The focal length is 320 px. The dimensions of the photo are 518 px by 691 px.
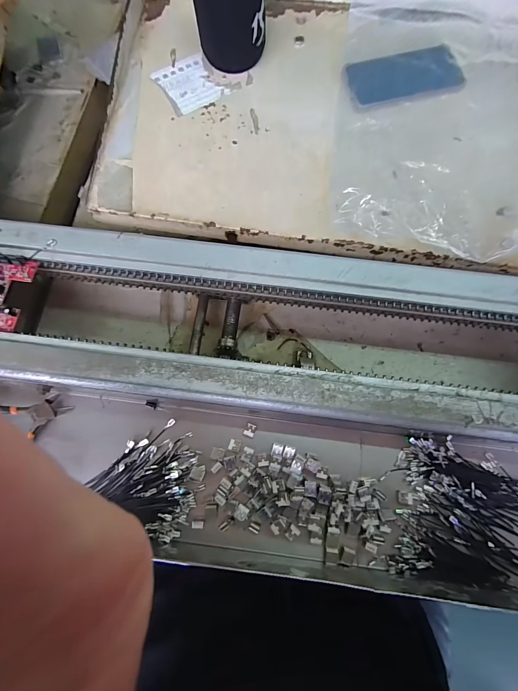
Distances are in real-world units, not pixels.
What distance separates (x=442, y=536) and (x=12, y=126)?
3.106 feet

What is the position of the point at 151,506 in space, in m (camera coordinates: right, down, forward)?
(-0.121, 0.182, 0.365)

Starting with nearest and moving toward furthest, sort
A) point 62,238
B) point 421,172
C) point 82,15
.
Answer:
1. point 62,238
2. point 421,172
3. point 82,15

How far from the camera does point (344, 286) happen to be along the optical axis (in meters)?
0.391

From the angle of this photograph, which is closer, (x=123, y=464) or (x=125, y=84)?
(x=123, y=464)

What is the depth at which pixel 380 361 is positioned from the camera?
0.481 metres

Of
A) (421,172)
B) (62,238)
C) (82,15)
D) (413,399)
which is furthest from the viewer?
(82,15)

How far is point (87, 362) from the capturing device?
1.180ft

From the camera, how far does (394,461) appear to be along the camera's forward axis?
38.8 cm

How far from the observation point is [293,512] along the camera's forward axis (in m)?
0.366

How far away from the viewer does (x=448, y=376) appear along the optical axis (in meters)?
0.474

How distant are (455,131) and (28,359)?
2.039 feet

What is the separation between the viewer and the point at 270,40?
0.481 metres

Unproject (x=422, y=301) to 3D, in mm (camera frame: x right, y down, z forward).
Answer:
(198, -53, 392)

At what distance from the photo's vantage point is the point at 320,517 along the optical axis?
36.0 cm

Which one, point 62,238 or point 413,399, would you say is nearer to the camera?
point 413,399

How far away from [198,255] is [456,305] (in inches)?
12.58

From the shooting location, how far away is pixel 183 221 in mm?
423

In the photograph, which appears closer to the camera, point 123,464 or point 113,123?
point 123,464

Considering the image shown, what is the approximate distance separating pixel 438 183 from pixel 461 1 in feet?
0.934

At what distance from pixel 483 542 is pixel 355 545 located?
14.0 centimetres

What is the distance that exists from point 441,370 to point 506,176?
27.4 centimetres

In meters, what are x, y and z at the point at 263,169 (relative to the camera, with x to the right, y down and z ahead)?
(0.006, -0.237, 0.437)
